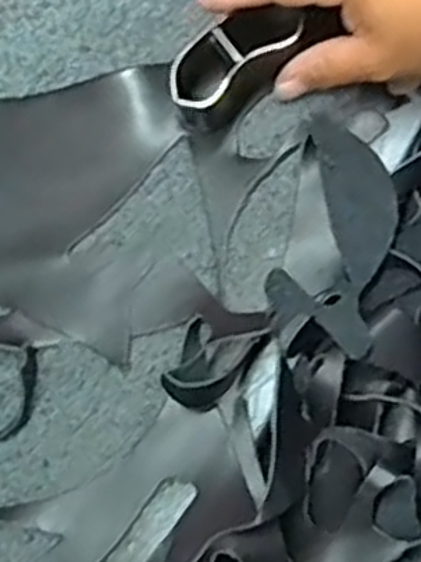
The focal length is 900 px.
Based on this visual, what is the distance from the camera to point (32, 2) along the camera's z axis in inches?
20.35

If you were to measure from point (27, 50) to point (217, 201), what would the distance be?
137 millimetres

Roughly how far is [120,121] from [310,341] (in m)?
0.157

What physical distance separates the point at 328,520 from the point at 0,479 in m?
0.161

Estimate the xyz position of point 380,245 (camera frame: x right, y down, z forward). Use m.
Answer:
(0.085, -0.018, 0.446)

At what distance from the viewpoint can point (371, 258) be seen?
445mm

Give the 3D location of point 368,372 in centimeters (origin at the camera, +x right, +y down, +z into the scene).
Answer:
(7.9, 4.5, 44.0)

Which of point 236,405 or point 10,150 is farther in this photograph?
point 10,150

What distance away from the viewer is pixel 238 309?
454 mm

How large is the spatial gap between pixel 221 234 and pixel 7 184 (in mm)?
115

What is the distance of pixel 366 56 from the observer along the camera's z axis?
441 millimetres

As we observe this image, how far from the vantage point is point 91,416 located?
454 millimetres

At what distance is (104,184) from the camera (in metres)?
0.482

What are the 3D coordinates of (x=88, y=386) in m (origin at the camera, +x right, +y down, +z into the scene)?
(-0.060, 0.053, 0.458)

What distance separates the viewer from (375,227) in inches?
17.63

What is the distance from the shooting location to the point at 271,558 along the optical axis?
1.367 ft

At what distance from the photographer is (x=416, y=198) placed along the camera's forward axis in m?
0.467

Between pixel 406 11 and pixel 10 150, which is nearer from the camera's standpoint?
pixel 406 11

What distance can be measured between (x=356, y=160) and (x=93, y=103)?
0.144 metres

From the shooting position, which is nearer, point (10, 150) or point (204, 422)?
point (204, 422)
